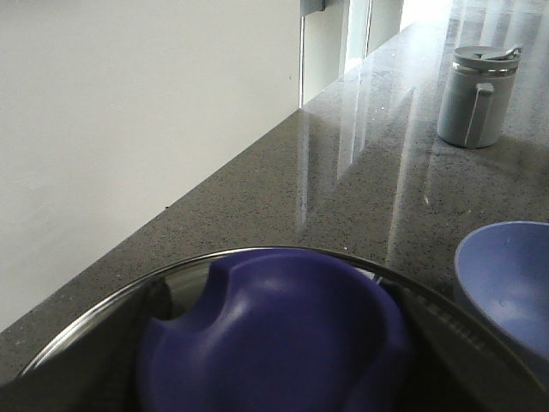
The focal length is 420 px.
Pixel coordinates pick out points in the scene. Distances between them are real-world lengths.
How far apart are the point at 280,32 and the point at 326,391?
1.953 feet

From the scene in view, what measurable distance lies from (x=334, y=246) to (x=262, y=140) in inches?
10.03

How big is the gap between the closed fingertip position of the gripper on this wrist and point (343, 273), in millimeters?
27

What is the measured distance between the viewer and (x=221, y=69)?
1.676 feet

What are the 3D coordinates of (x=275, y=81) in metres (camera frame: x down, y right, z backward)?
(-0.163, 0.001, -0.641)

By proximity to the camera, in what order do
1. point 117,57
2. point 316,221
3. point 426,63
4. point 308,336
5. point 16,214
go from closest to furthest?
point 308,336 < point 16,214 < point 117,57 < point 316,221 < point 426,63

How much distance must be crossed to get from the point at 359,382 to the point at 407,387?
0.013m

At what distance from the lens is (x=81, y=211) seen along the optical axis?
1.234 feet

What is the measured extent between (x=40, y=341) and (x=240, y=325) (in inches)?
12.13

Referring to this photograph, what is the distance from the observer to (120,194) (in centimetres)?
41.4

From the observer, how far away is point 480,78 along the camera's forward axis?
556 mm

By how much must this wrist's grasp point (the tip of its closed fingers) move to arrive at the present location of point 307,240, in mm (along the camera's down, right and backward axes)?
(21, 34, -320)

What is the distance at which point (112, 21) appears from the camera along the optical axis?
357mm

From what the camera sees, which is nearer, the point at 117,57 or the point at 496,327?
the point at 496,327

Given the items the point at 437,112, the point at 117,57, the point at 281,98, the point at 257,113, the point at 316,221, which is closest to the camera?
the point at 117,57

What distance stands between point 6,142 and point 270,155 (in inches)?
13.46

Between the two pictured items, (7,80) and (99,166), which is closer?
(7,80)

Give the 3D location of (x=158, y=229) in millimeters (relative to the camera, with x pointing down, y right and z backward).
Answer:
(43, -124, -448)

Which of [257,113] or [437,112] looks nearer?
[257,113]

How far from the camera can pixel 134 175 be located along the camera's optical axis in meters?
0.424

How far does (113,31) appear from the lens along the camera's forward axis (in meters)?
0.360

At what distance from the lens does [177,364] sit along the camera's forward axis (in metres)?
0.084

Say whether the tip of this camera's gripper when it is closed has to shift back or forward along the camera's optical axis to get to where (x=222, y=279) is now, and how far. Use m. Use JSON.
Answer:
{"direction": "back", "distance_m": 0.018}

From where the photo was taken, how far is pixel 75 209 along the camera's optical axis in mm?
371

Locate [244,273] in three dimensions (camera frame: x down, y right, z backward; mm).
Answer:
(20, -7, -99)

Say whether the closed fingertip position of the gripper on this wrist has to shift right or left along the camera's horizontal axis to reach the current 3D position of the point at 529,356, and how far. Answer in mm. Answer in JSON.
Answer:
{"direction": "right", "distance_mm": 164}

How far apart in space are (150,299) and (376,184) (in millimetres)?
462
